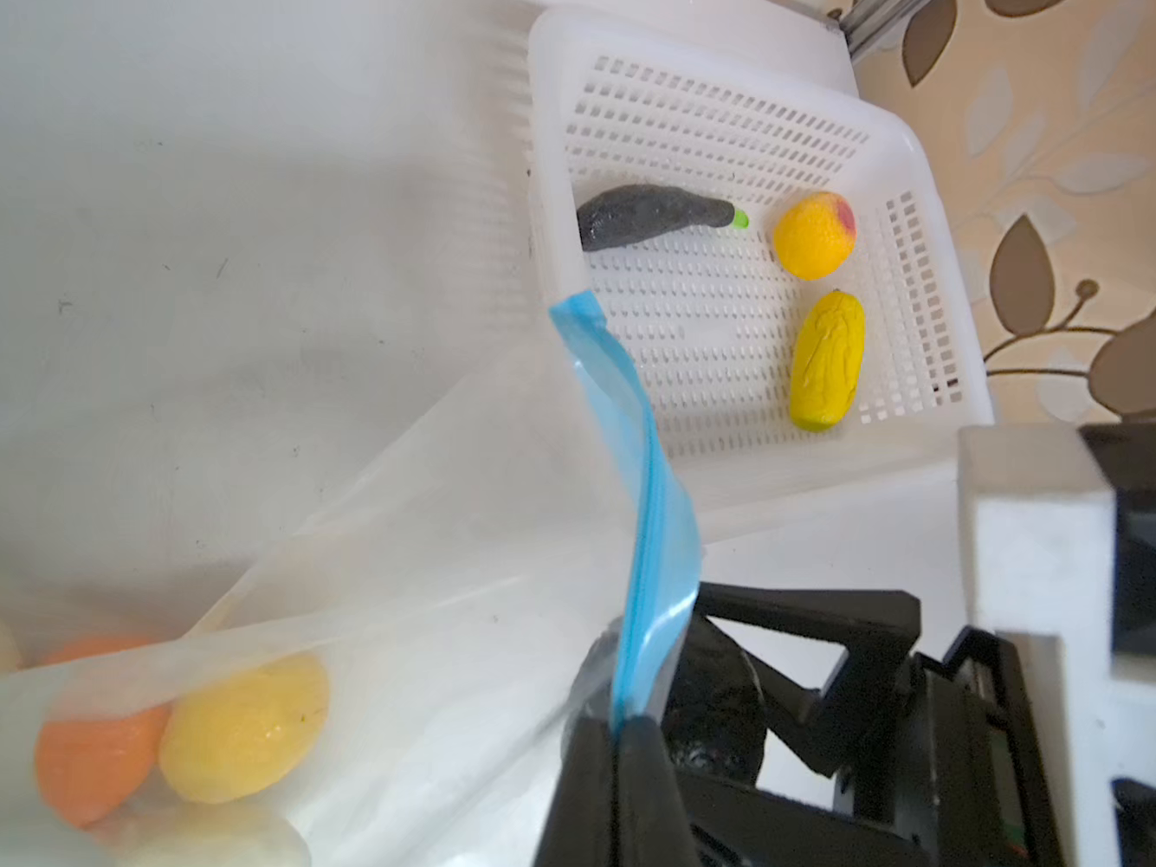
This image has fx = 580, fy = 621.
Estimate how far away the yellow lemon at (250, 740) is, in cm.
21.2
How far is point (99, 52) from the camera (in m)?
0.278
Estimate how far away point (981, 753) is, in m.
0.135
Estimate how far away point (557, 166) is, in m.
0.275
